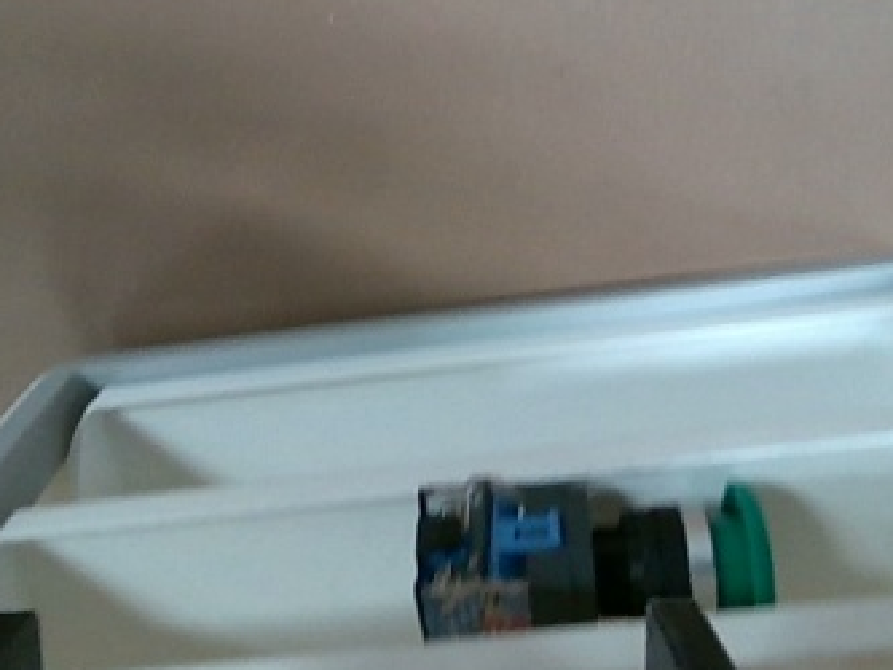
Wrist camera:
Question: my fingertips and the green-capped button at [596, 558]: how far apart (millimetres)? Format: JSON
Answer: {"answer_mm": 78}

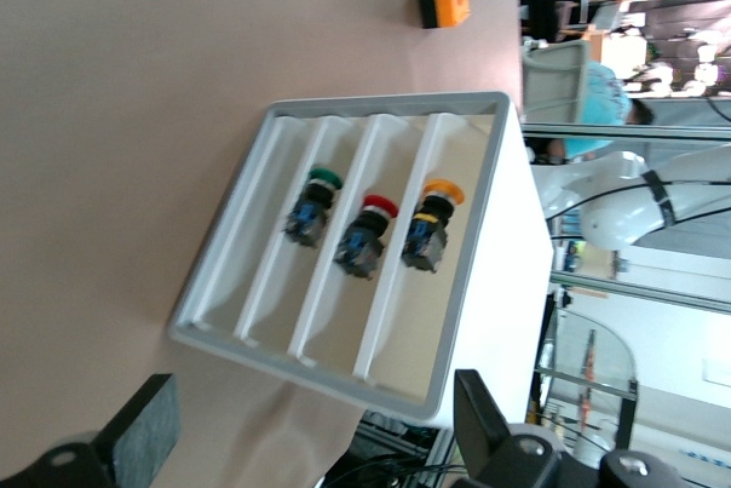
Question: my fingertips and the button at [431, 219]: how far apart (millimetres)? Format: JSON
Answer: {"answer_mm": 258}

